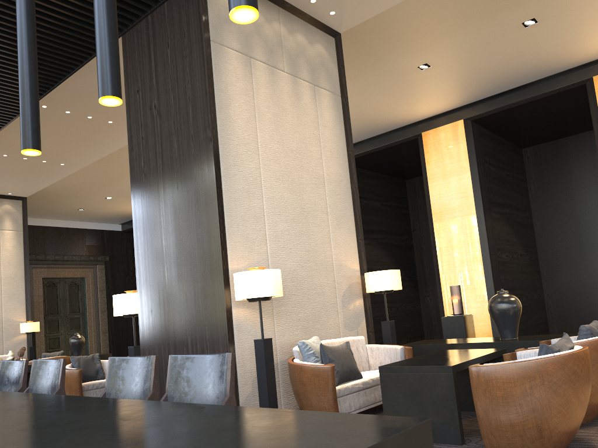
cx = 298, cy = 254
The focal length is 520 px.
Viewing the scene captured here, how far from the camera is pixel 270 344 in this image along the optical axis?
401 centimetres

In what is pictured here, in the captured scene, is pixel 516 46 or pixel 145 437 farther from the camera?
pixel 516 46

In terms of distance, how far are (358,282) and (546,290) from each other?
23.8 ft

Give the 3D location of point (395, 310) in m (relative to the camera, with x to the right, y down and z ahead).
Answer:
(2.25, 1.30, 12.10)

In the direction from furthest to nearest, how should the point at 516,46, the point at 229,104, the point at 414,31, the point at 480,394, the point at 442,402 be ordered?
the point at 516,46, the point at 414,31, the point at 229,104, the point at 442,402, the point at 480,394

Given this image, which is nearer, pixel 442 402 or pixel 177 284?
pixel 442 402

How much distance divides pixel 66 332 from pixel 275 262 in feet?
41.5

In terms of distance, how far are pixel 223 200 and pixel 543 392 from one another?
2.75m

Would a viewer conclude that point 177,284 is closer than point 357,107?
Yes

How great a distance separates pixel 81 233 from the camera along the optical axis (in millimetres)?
15860

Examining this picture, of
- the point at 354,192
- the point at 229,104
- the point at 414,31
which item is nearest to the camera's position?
the point at 229,104

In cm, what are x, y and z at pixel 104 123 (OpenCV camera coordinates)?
(-303, -204, 808)

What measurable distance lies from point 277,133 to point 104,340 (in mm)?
12891

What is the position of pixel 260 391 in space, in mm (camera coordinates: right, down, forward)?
(-298, 1048, 3962)

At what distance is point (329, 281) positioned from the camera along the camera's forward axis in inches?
207

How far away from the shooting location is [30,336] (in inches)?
441

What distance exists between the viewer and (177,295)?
179 inches

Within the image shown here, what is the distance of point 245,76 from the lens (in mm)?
4753

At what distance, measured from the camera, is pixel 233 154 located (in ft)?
14.7

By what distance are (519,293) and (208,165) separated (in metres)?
7.72

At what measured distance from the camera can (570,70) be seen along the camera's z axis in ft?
27.0

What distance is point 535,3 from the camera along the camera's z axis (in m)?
6.24

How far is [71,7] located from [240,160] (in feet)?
6.99
